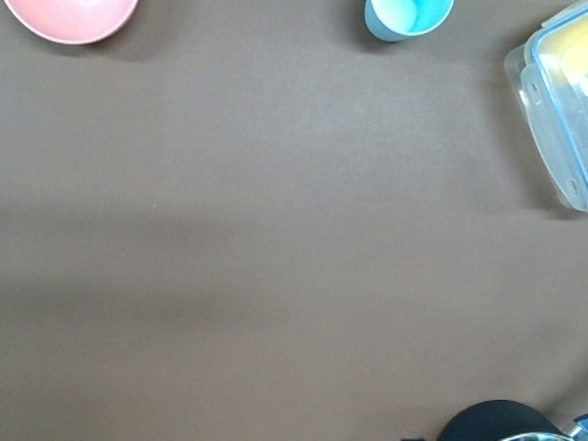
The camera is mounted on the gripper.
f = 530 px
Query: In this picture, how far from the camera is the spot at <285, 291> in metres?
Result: 0.600 m.
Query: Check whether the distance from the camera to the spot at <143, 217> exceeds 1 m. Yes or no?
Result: No
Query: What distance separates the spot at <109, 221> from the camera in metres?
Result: Close to 0.577 m.
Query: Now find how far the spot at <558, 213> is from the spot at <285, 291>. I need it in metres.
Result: roughly 0.322 m
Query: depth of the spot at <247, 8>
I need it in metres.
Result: Estimated at 0.558 m.
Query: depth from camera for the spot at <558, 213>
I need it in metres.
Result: It's roughly 0.607 m from the lens.
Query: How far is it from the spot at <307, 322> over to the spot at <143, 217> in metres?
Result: About 0.217 m.
